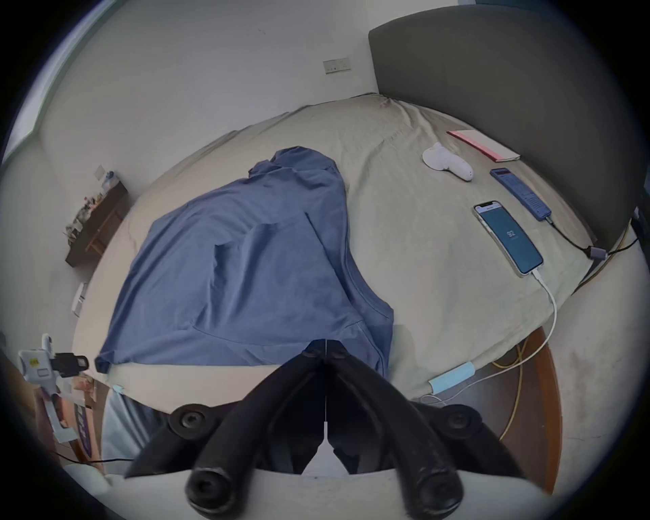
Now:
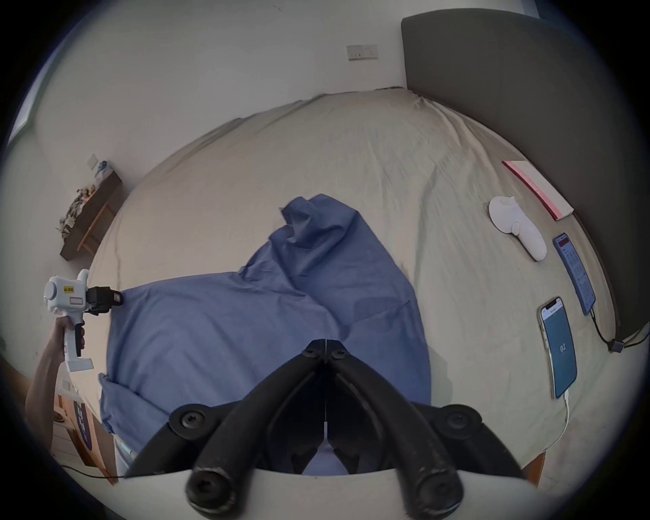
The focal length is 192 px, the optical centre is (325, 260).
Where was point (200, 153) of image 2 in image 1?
[203, 159]
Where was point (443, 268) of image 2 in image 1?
[380, 188]
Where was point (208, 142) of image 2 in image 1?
[209, 151]
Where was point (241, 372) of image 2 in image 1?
[238, 264]
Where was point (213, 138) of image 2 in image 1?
[214, 148]
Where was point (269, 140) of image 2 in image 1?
[262, 142]
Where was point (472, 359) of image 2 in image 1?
[408, 233]
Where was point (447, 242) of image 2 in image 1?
[384, 176]
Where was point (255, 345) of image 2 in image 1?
[250, 246]
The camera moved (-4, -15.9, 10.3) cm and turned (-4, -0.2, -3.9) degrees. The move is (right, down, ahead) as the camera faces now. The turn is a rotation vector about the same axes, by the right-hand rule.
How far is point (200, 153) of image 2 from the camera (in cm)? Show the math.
Same point in image 1: (203, 159)
Lens distortion: too large to triangulate
Depth ≈ 70.2 cm
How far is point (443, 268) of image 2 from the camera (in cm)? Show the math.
Same point in image 1: (380, 188)
Lens distortion: too large to triangulate
Depth ≈ 21.9 cm
